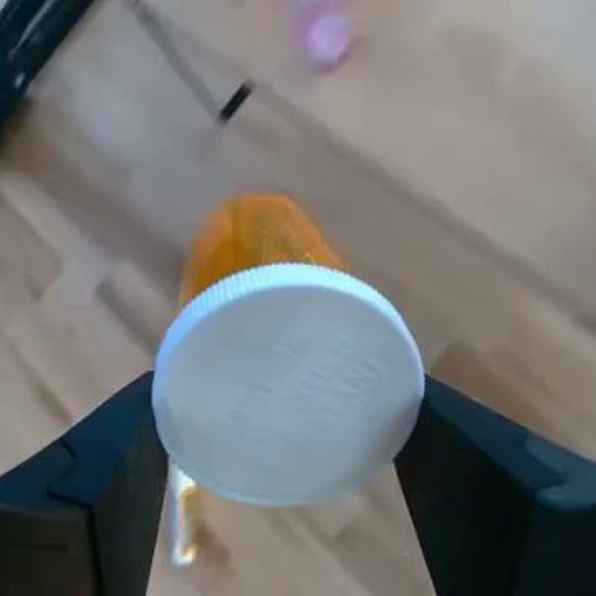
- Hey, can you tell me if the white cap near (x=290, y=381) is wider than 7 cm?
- no
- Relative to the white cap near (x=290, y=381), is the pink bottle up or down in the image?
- up
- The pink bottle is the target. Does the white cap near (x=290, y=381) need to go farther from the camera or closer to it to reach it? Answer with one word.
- farther
